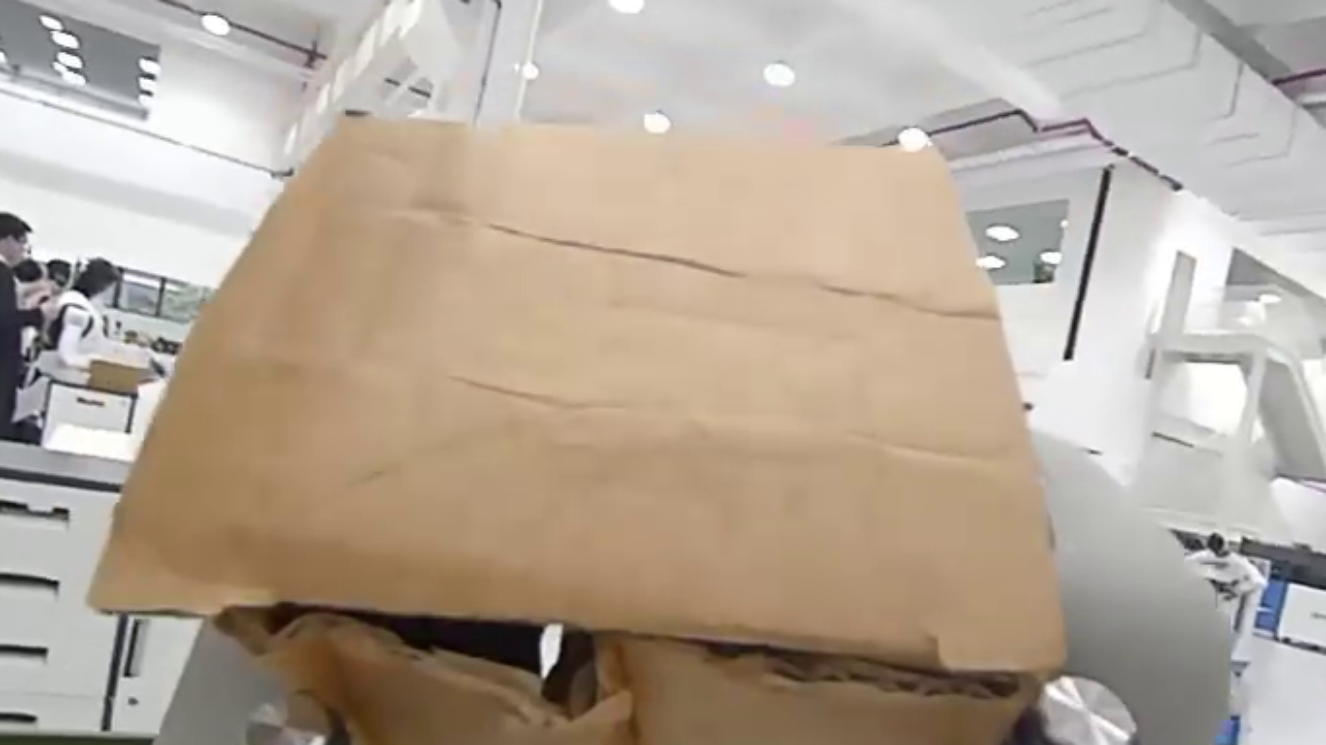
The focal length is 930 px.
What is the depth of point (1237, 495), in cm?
666.4
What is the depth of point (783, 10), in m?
6.64
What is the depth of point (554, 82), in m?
7.92
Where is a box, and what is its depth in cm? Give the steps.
Location: (688, 400)
Edges: (134, 466), (1052, 570)
Apparent span = √((1052 − 134)² + (570 − 466)²) = 924 px
Physical span ≈ 8.1 cm
Depth = focal length × physical span ÷ apparent span = 930 × 8.1 ÷ 924 = 8.2 cm
